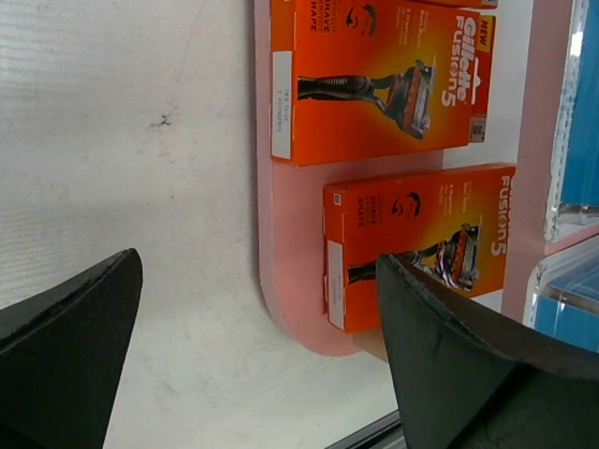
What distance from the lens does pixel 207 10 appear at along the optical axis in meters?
0.277

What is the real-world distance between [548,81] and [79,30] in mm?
213

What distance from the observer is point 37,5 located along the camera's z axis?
0.222 meters

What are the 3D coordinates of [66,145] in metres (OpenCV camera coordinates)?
(-0.121, -0.041, 0.245)

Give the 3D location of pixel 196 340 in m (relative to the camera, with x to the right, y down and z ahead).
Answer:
(-0.069, 0.077, 0.325)

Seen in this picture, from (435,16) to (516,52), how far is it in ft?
0.726

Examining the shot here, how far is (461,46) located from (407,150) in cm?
9.2

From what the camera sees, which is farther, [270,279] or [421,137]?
[421,137]

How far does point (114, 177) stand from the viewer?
0.869 ft

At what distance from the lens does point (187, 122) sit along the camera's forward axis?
0.936ft

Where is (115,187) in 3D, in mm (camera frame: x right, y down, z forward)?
(-102, -20, 267)

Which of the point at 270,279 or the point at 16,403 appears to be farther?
the point at 270,279

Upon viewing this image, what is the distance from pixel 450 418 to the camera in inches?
3.56

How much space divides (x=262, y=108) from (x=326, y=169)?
0.213 ft

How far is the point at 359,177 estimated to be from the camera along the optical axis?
0.352 meters

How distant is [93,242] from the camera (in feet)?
0.871

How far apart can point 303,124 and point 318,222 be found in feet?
0.268

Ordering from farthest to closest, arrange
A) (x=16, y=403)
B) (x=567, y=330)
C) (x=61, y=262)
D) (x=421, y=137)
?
(x=421, y=137)
(x=61, y=262)
(x=567, y=330)
(x=16, y=403)

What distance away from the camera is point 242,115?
0.309 m

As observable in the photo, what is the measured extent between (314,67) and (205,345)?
0.194 meters

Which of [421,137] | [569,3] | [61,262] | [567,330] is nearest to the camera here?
[569,3]

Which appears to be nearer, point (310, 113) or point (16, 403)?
point (16, 403)

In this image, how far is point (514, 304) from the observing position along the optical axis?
0.616 ft
